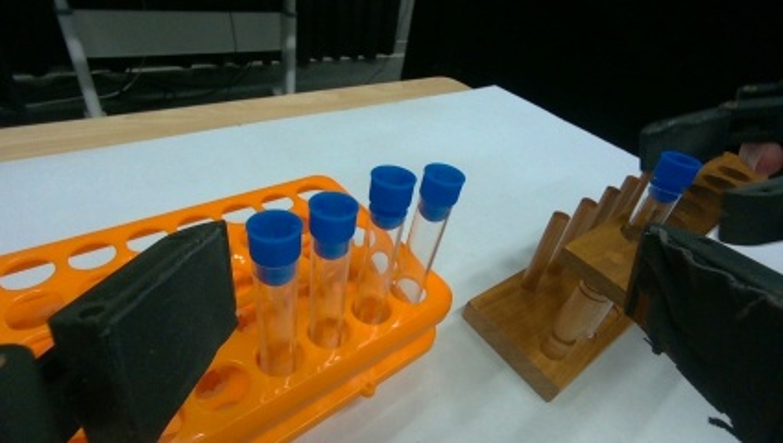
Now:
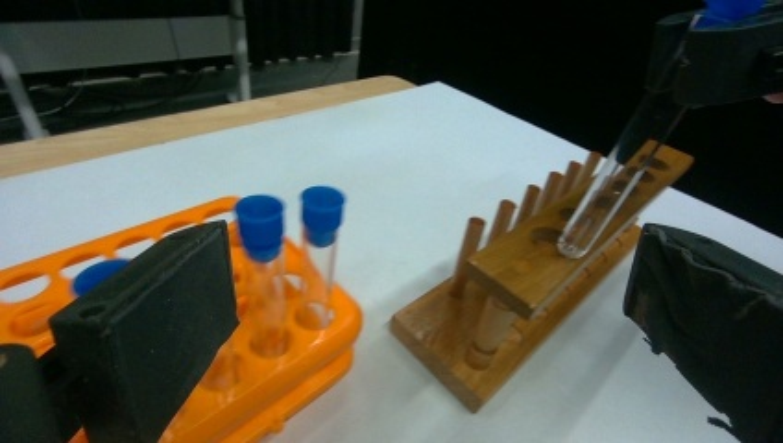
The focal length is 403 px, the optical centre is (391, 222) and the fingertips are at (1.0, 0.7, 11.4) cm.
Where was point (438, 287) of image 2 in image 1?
[510, 279]
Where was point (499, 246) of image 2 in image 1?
[594, 237]
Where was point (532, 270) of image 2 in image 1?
[627, 262]
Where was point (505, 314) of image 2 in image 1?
[595, 304]
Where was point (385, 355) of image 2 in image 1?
[459, 339]
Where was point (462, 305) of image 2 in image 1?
[535, 298]
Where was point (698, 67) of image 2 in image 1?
out of view
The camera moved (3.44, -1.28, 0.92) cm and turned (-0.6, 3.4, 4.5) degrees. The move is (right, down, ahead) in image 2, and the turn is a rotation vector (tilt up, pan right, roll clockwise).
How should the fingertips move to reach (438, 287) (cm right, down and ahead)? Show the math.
Match in image 1: (510, 279)
Lens distortion: small
Corrected for the turn = (510, 279) rotated by (0.6, -3.4, -4.5) degrees = (488, 265)
Disparity in x = 488 - 438 = 50 px
Pixels from centre = 488 - 391 = 97 px
Depth = (focal length * move right - pixels from centre * move ahead) / disparity = (403 * 3.44 - 97 * 0.92) / 50 = (1386.32 - 89.24) / 50 = 1297.08 / 50 = 25.9 cm
Right of the camera = (x - centre x) * depth / focal length = (438 - 391) * 25.9 / 403 = 3.0 cm
Down from the camera = (y - centre y) * depth / focal length = (287 - 222) * 25.9 / 403 = 4.2 cm
Offset = (right, down, depth) - fingertips = (3.0, 4.2, 25.9) - (1.0, 0.7, 11.4) = (2.0, 3.5, 14.5) cm
Would closing now pinch that exact spot? no
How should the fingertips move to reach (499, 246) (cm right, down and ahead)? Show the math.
Match in image 1: (594, 237)
Lens distortion: small
Corrected for the turn = (594, 237) rotated by (0.6, -3.4, -4.5) degrees = (565, 218)
Disparity in x = 565 - 499 = 66 px
Pixels from centre = 565 - 391 = 174 px
Depth = (focal length * move right - pixels from centre * move ahead) / disparity = (403 * 3.44 - 174 * 0.92) / 66 = (1386.32 - 160.08) / 66 = 1226.24 / 66 = 18.6 cm
Right of the camera = (x - centre x) * depth / focal length = (499 - 391) * 18.6 / 403 = 5.0 cm
Down from the camera = (y - centre y) * depth / focal length = (246 - 222) * 18.6 / 403 = 1.1 cm
Offset = (right, down, depth) - fingertips = (5.0, 1.1, 18.6) - (1.0, 0.7, 11.4) = (4.0, 0.4, 7.2) cm
Would closing now pinch that exact spot? no
